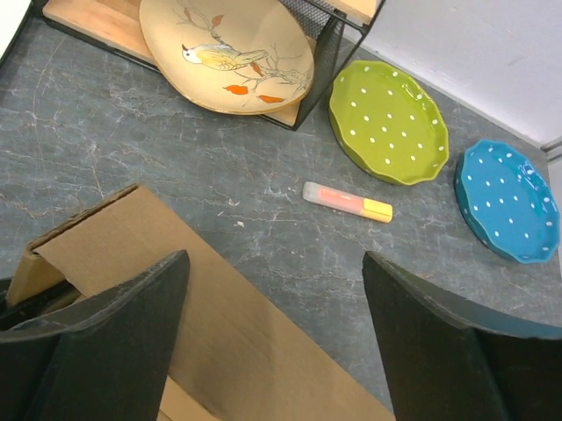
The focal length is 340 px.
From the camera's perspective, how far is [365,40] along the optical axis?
547 mm

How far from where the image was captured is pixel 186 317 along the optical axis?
0.14 metres

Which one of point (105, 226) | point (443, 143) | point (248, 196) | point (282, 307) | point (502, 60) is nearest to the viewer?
point (105, 226)

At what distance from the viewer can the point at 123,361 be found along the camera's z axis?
89 millimetres

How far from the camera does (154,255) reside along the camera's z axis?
0.495ft

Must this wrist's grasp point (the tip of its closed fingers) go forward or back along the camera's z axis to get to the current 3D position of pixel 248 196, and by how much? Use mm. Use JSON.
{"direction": "forward", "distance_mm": 222}

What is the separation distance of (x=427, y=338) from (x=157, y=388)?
0.09 metres

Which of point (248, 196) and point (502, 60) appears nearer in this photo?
point (248, 196)

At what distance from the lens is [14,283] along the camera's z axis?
141 millimetres

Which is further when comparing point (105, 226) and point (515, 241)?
point (515, 241)

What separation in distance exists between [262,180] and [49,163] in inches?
8.05

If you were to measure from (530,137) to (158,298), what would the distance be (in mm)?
753

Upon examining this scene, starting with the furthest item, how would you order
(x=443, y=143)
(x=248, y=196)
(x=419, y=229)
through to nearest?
(x=443, y=143), (x=419, y=229), (x=248, y=196)

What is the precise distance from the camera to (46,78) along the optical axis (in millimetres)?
334

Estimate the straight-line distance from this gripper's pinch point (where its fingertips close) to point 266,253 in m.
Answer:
0.21

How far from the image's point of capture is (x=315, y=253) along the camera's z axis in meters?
0.38

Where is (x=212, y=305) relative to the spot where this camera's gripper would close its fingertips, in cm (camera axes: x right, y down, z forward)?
(-2.8, 2.1, 0.3)

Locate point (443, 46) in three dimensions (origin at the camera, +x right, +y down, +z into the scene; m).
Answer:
(0.254, -0.257, 0.528)

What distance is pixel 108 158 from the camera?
0.33 m

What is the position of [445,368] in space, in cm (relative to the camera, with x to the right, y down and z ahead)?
(3.8, 3.6, 7.8)

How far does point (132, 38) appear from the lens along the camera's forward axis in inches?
14.47

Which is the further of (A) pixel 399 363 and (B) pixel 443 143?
(B) pixel 443 143

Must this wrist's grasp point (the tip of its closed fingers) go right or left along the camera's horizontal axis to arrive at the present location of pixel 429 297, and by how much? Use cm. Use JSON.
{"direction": "right", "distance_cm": 4.2}

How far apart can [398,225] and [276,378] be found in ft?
1.08

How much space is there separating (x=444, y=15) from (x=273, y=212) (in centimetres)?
39.1

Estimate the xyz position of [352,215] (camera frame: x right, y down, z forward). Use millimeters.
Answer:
(88, 5, 414)

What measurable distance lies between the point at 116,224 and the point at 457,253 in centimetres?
43.8
